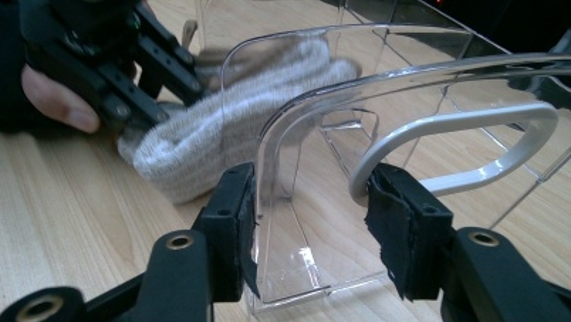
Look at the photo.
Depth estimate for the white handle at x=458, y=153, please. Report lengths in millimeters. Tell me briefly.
The distance from the camera to the white handle at x=458, y=153 is 292 mm.
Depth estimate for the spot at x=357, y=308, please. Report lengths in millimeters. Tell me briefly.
The distance from the camera to the spot at x=357, y=308 is 180 mm.
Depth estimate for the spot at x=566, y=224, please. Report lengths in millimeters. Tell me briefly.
The distance from the camera to the spot at x=566, y=224 is 240 mm.
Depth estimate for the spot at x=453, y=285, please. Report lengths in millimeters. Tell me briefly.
The distance from the camera to the spot at x=453, y=285 is 68 mm.
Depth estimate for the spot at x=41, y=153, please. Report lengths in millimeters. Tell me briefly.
The distance from the camera to the spot at x=41, y=153 is 248 mm.
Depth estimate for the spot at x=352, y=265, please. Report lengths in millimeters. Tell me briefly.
The distance from the camera to the spot at x=352, y=265 is 200 mm.
